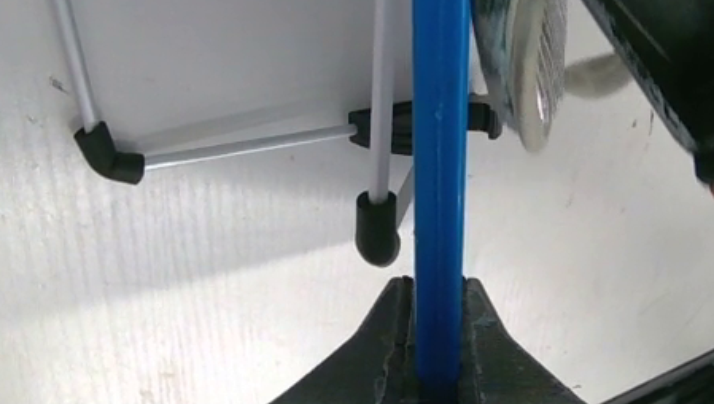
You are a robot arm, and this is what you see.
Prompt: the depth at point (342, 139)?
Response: 0.279 m

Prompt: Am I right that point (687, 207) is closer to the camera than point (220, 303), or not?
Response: no

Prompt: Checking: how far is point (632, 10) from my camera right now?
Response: 0.141 m

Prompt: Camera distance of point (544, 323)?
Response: 0.397 m

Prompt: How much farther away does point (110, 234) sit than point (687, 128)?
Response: 0.104 m

